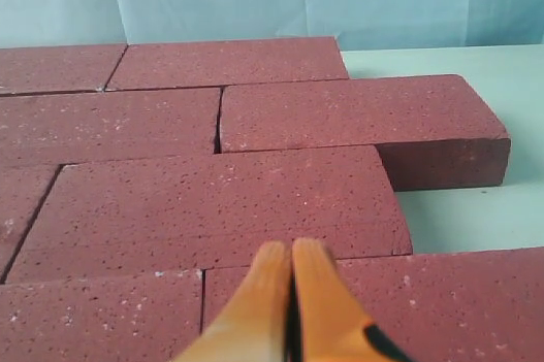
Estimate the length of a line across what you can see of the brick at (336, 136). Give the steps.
True size ≈ 23.2 cm
Edges: (221, 141), (505, 129)
Apparent size = √((505 − 221)² + (141 − 129)²) = 284 px
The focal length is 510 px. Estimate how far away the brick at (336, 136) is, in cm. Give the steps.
Distance = focal length × true size / apparent size = 510 × 23.2 / 284 = 41.7 cm
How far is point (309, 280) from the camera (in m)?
0.096
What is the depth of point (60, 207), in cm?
34.5
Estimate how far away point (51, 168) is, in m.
0.385
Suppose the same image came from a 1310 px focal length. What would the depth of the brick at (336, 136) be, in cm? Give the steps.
Distance = focal length × true size / apparent size = 1310 × 23.2 / 284 = 107.0 cm
